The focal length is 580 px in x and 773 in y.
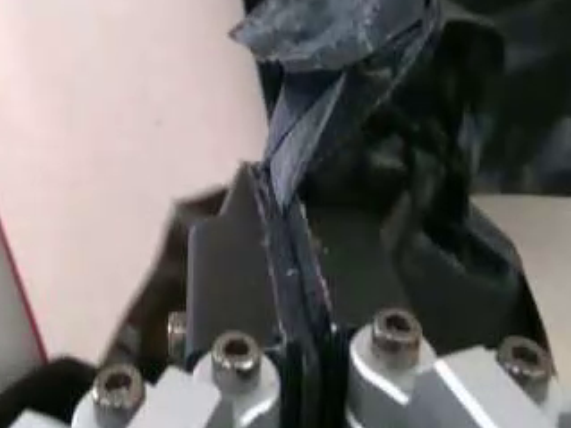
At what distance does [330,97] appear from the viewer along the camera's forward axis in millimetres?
124

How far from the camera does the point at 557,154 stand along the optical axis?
468mm

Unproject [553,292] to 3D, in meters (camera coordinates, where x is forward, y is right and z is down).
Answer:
(0.589, 0.247, 0.055)

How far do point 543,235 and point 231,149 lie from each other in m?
0.30

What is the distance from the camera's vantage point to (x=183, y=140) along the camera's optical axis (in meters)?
0.64

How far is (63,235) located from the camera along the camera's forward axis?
726 millimetres

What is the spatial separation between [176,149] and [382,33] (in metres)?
0.54

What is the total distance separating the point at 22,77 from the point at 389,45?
64.9 cm

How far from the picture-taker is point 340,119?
124 mm

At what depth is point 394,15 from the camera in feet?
0.40

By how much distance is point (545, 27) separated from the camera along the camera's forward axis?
1.446ft

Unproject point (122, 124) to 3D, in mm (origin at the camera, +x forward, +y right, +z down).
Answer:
(652, -190, -78)

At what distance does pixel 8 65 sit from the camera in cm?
66.6

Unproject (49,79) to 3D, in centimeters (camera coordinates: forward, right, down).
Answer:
(65.8, -28.2, -12.0)

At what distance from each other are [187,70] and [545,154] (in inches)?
13.41

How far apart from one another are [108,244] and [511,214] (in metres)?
0.45

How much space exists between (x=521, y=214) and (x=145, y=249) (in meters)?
0.41

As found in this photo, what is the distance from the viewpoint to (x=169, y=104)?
24.80 inches
